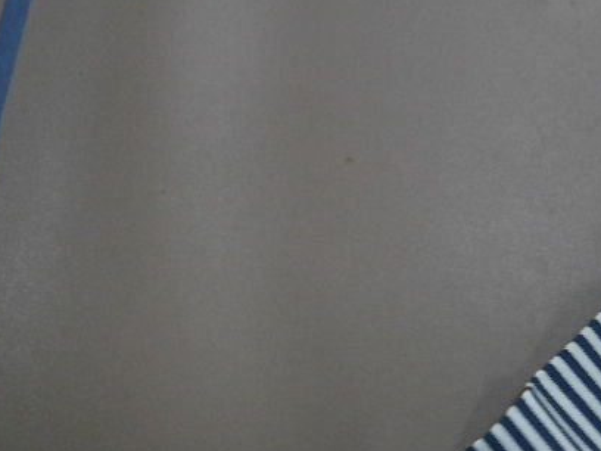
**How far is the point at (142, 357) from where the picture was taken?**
0.194 m

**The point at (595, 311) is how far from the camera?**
0.209 m

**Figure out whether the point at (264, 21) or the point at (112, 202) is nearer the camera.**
The point at (112, 202)

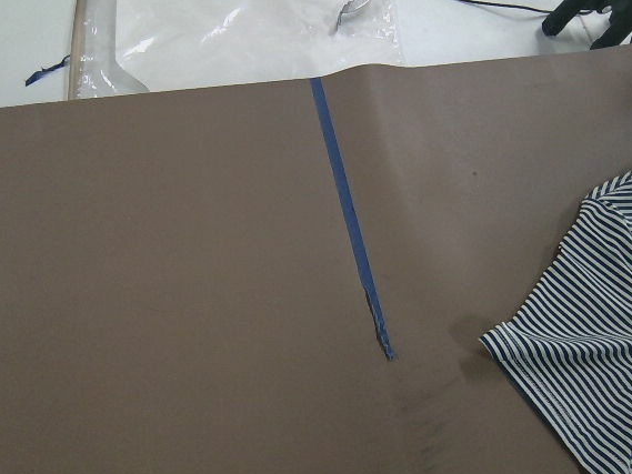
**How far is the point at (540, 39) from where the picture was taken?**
0.660 m

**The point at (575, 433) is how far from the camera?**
0.384 m

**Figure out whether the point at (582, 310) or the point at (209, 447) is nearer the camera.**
The point at (209, 447)

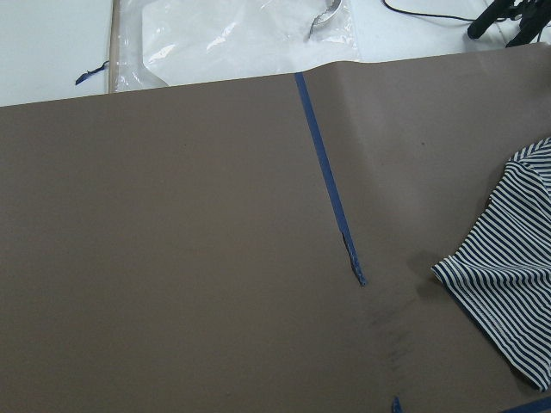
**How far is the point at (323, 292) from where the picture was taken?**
0.385 m

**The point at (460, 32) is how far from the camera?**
0.665 m

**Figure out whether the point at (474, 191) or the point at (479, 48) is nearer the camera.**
The point at (474, 191)

